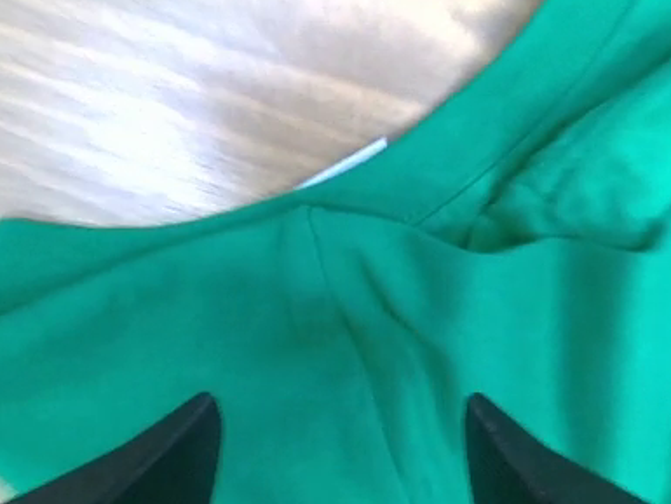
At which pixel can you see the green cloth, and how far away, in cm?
(588, 299), 19.1 cm

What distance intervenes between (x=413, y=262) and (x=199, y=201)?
5.9cm

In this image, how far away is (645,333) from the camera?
19.3 centimetres

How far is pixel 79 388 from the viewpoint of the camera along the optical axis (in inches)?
7.20

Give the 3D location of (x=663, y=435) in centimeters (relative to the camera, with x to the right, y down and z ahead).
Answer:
(10.0, 5.5, 19.8)

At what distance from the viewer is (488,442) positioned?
0.118 metres

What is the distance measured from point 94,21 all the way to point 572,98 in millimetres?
123

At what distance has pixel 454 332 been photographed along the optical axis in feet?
0.620

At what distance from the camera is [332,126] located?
0.593ft

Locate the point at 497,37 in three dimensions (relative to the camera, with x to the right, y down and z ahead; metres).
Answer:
(0.042, -0.055, 0.181)

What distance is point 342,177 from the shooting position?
0.182 metres

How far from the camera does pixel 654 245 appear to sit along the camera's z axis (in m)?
0.191

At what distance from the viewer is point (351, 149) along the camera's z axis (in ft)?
0.596

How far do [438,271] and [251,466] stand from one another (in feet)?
0.250

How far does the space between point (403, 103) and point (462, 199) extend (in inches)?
1.18
